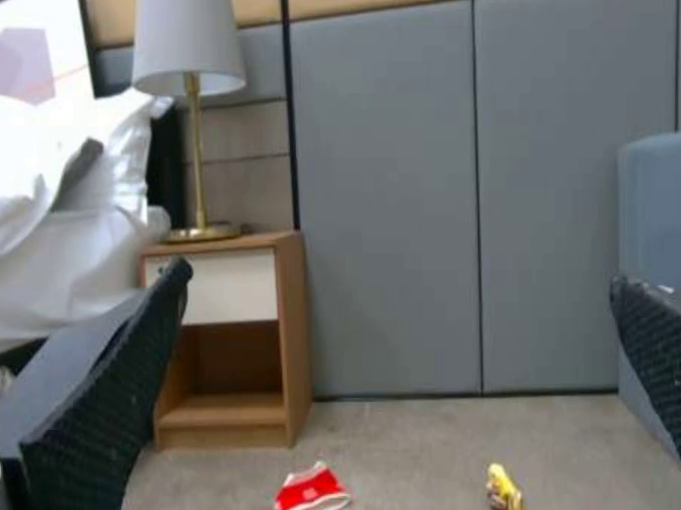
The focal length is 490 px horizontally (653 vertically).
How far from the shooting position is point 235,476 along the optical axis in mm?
1192

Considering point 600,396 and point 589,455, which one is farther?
point 600,396

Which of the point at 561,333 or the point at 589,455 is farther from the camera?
the point at 561,333

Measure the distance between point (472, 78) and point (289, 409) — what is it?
877mm

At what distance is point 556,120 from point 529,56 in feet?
0.519

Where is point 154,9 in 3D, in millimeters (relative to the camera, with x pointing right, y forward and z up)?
(-472, 1295, 469)

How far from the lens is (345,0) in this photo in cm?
147.5

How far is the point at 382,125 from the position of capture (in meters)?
1.481

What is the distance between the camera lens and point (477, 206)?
145.0 centimetres

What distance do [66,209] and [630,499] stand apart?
4.453 feet

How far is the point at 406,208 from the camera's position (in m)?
1.487

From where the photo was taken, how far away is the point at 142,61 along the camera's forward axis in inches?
51.52

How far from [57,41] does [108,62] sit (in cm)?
14.2

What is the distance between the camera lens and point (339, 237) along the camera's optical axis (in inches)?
60.20

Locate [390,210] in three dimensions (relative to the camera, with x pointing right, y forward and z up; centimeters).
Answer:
(15.5, 149.6, 9.9)

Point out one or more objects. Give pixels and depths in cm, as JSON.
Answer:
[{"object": "brass-footed lamp", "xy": [189, 82], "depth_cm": 139.5}]

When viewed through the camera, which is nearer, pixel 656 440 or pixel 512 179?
pixel 656 440

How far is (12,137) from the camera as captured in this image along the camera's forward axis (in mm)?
1048
